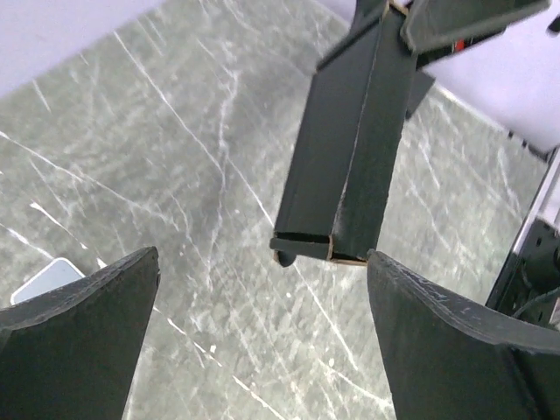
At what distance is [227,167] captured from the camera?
542mm

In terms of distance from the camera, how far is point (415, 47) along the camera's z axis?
0.193m

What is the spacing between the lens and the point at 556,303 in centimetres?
52.3

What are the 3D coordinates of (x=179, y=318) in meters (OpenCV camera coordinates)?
(-0.118, 0.128, 0.444)

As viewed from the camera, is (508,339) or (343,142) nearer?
(508,339)

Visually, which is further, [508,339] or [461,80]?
[461,80]

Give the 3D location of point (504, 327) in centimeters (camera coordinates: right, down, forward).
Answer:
(4.5, 2.4, 7.6)

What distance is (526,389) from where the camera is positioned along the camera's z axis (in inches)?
2.19

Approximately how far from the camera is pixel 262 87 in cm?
61.9

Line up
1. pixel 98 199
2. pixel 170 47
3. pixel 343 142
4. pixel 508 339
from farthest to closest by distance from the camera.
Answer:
pixel 170 47
pixel 98 199
pixel 343 142
pixel 508 339

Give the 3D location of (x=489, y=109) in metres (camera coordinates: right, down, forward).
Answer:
(0.397, -0.190, 0.714)

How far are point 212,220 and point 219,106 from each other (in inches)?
7.66

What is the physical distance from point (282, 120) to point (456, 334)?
1.800ft

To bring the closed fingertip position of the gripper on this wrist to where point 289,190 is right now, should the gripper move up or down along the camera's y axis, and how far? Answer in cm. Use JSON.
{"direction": "up", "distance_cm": 3.1}

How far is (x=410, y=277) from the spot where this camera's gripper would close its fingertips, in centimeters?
5.9

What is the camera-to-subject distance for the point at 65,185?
1.596 feet

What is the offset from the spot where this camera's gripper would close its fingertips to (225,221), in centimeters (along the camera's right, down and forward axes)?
(-6.6, -0.3, 35.8)

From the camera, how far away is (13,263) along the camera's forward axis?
0.435 m

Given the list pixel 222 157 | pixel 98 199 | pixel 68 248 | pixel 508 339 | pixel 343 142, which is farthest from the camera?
pixel 222 157

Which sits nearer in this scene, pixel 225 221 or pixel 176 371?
pixel 176 371

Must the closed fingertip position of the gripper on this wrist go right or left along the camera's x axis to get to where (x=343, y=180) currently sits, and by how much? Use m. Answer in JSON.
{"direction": "right", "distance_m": 0.037}

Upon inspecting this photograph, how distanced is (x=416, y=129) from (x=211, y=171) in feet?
1.168

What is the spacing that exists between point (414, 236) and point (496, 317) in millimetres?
489

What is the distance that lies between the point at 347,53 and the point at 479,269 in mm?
448

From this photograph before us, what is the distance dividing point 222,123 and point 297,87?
149 millimetres

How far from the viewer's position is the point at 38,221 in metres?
0.460

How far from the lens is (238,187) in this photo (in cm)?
53.2
